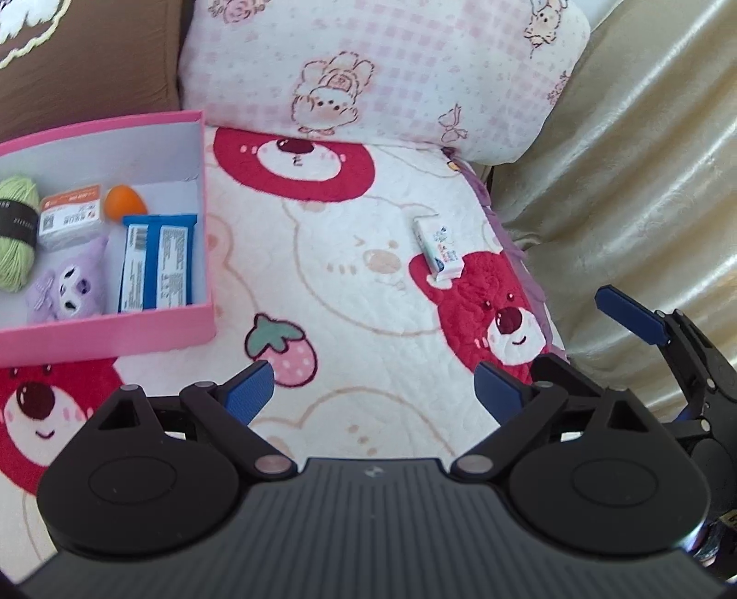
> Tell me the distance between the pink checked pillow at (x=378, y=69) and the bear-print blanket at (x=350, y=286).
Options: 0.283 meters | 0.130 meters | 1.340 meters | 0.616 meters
0.283 meters
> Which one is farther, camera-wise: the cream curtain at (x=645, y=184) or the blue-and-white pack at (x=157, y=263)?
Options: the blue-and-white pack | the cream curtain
the cream curtain
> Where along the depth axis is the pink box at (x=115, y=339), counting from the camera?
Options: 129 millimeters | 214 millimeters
214 millimeters
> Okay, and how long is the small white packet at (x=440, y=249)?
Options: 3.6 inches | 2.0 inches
3.6 inches
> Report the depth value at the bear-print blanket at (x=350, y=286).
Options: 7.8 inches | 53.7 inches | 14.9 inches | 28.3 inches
14.9 inches
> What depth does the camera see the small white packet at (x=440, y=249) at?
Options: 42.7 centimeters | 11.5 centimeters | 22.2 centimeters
42.7 centimeters
